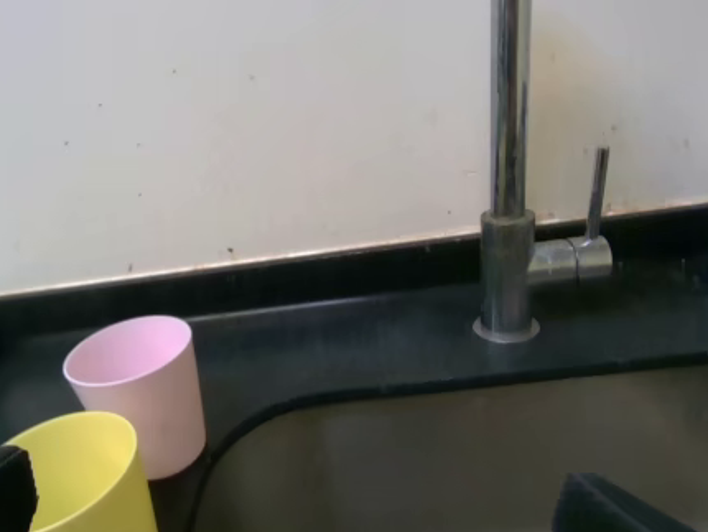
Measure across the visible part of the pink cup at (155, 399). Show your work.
Real size ≈ 10.4 cm
Edge pixels: (111, 324), (193, 461)
Apparent size = sqrt((193 - 111)^2 + (461 - 324)^2) = 160 px
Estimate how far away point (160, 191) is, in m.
0.48
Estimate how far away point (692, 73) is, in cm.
41.5
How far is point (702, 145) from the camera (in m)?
0.44
